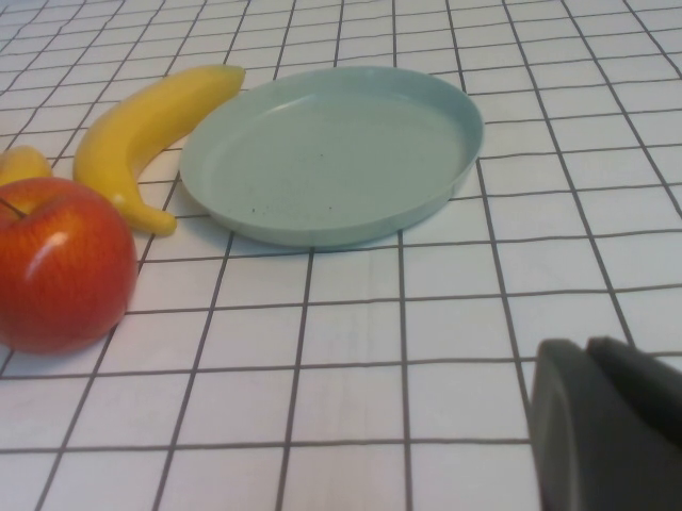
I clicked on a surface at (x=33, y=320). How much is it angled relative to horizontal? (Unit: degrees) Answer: 85
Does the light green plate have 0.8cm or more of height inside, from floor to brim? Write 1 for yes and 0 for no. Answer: 1
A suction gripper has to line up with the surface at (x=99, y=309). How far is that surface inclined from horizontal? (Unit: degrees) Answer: 84
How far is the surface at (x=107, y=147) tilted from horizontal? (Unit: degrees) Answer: 16
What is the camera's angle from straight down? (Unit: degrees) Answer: 49
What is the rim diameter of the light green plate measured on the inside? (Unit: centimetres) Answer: 17.6
